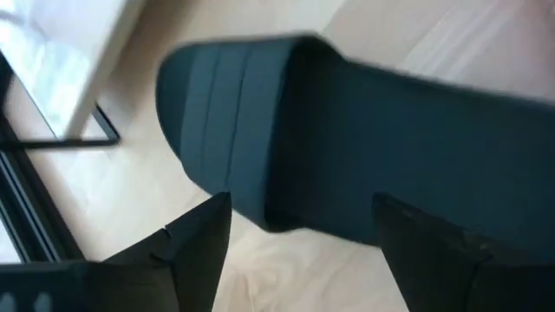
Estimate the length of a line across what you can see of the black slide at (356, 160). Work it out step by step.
Physical span ~ 9.1 cm
Edges: (346, 238), (369, 66)
Span in pixels = sqrt((369 - 346)**2 + (238 - 66)**2) = 174 px
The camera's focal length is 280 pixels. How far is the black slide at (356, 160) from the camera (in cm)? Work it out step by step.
Depth = focal length * physical span / span in pixels = 280 * 9.1 / 174 = 14.6 cm
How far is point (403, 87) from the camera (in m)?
0.13
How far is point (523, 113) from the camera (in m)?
0.12
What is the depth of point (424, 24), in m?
0.14
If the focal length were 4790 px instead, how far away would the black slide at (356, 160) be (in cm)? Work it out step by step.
Depth = focal length * physical span / span in pixels = 4790 * 9.1 / 174 = 250.5 cm
